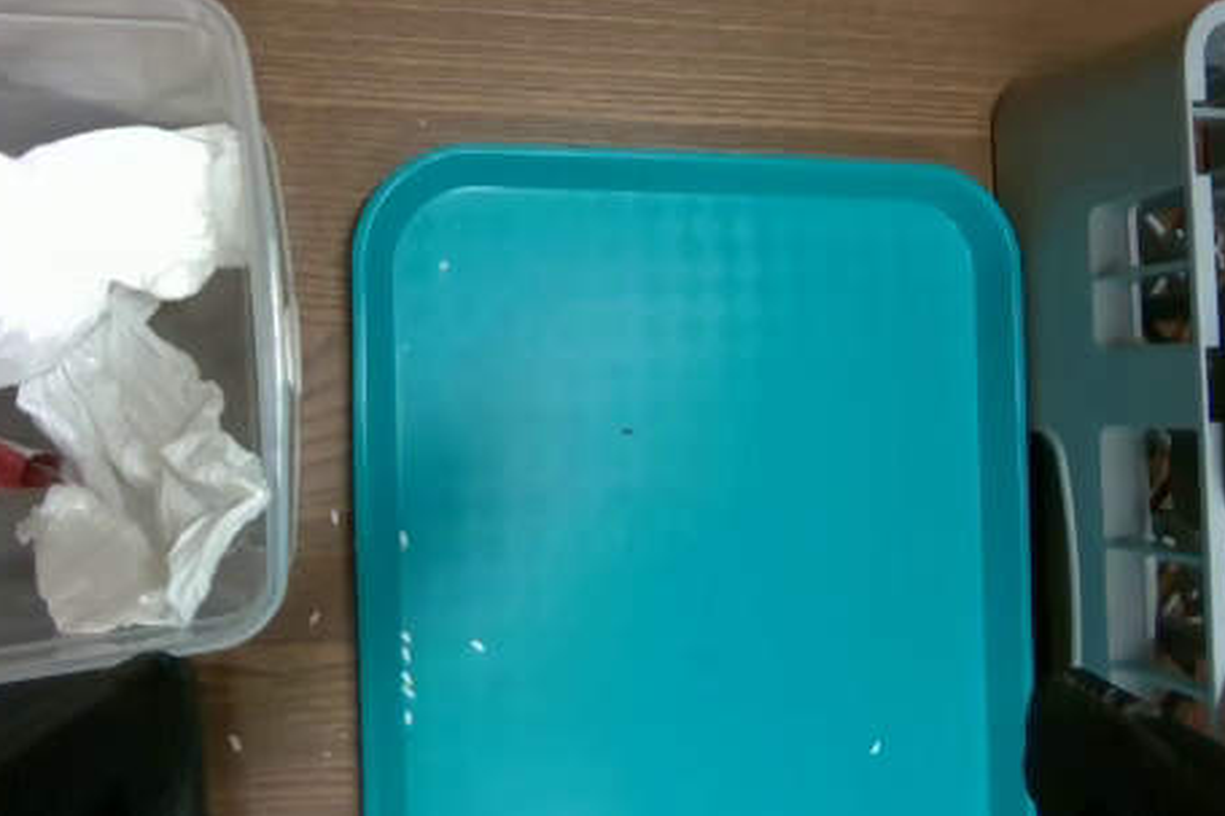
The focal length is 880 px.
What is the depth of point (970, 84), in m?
0.432
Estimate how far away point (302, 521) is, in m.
0.346
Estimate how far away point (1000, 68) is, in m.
0.437
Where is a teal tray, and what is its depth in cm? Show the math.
Pixel: (693, 561)
Edge pixels: (358, 515), (1023, 508)
Apparent span = sqrt((1023 - 358)^2 + (515 - 508)^2) = 665 px
Physical span ≈ 30.3 cm
Depth = focal length * physical span / apparent span = 880 * 30.3 / 665 = 40.1 cm
